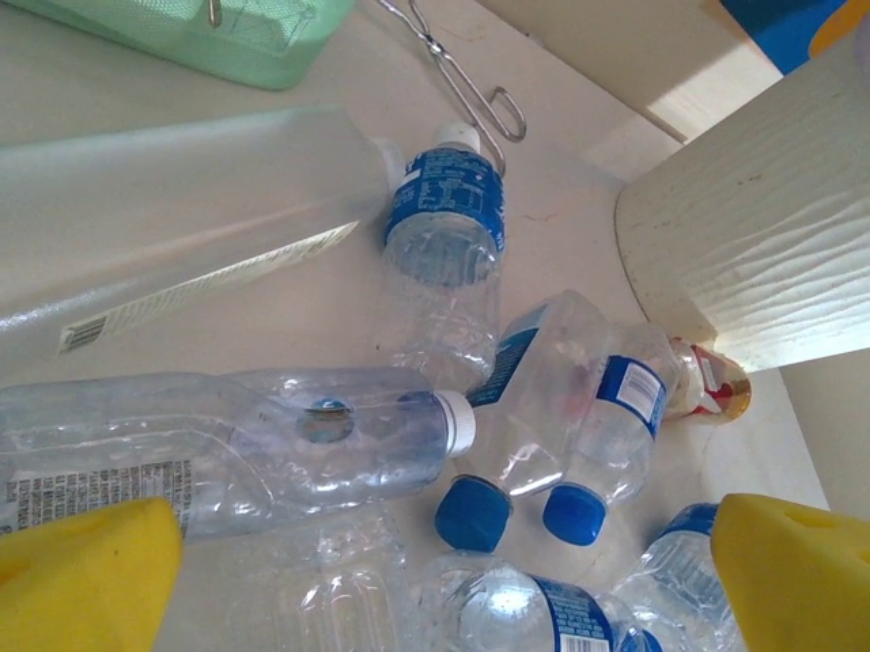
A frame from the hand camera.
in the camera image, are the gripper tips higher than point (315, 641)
Yes.

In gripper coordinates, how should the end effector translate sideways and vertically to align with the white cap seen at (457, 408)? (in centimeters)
You'd move 0.7 centimeters to the right and 6.5 centimeters down.

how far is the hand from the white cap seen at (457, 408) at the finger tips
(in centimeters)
I'd put it at 14.5 centimeters.

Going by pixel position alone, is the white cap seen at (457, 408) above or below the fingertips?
In the picture, the white cap seen at (457, 408) is above the fingertips.

